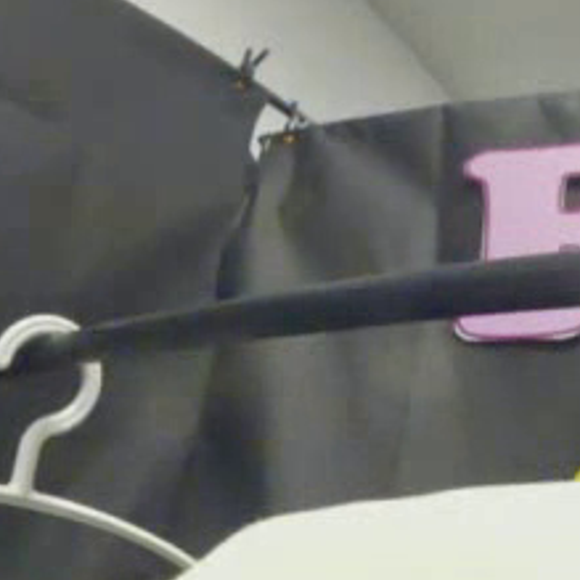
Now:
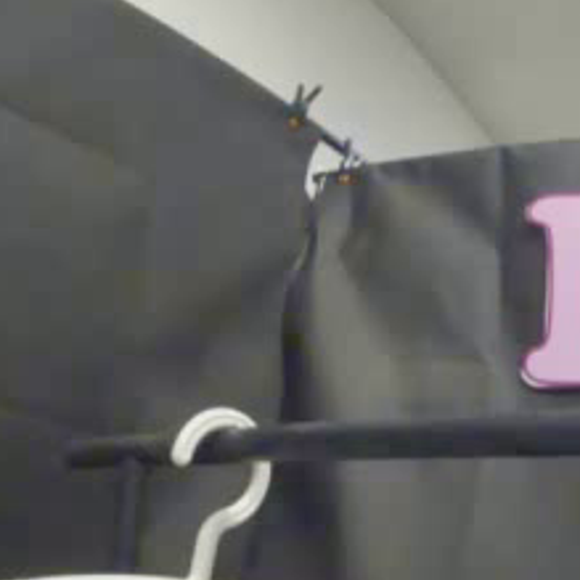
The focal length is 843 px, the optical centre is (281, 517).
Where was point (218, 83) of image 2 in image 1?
[160, 45]
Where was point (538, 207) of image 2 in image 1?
[476, 163]
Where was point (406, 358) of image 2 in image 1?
hidden
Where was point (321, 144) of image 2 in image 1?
[267, 106]
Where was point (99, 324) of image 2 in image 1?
[27, 279]
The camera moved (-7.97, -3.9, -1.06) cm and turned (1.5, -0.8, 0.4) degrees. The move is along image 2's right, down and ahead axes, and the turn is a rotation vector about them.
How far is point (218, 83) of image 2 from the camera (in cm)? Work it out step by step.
In image 1: (160, 45)
Lens distortion: too large to triangulate
Estimated depth ~ 123.7 cm
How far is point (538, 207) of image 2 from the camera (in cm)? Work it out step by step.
In image 1: (476, 163)
Lens distortion: too large to triangulate
Estimated depth ~ 111.7 cm
